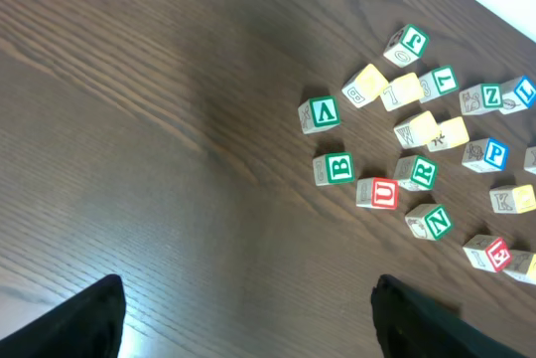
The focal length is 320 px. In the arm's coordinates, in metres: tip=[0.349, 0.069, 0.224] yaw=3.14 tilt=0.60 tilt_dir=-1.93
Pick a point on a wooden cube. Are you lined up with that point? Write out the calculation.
Wooden cube: pixel (318, 109)
Spot straight below the gripper: (190, 237)
Error right in the picture ≈ 0.123 m
Error up in the picture ≈ 0.128 m
Picture right, in the arm's axes = (cos(yaw), sin(yaw)) = (cos(3.14), sin(3.14)) = (-1.000, 0.002)
Picture up, in the arm's axes = (-sin(yaw), cos(yaw)) = (-0.002, -1.000)
Move = error right * picture right + error up * picture up = 0.123 * (-1.000, 0.002) + 0.128 * (-0.002, -1.000) = (-0.123, -0.128) m
Target = tip + move = (0.349, 0.069) + (-0.123, -0.128) = (0.226, -0.059) m
Length of the move = sqrt((-0.123)^2 + (-0.128)^2) = 0.178 m
Lined up (within 0.02 m)? 0.178 >= 0.02, so no
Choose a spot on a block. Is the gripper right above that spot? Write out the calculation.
Block: pixel (485, 155)
Spot straight below the gripper: (190, 237)
Error right in the picture ≈ 0.331 m
Error up in the picture ≈ 0.092 m
Picture right, in the arm's axes = (cos(yaw), sin(yaw)) = (cos(3.14), sin(3.14)) = (-1.000, 0.002)
Picture up, in the arm's axes = (-sin(yaw), cos(yaw)) = (-0.002, -1.000)
Move = error right * picture right + error up * picture up = 0.331 * (-1.000, 0.002) + 0.092 * (-0.002, -1.000) = (-0.331, -0.091) m
Target = tip + move = (0.349, 0.069) + (-0.331, -0.091) = (0.018, -0.022) m
Length of the move = sqrt((-0.331)^2 + (-0.091)^2) = 0.343 m
Lined up (within 0.02 m)? 0.343 >= 0.02, so no
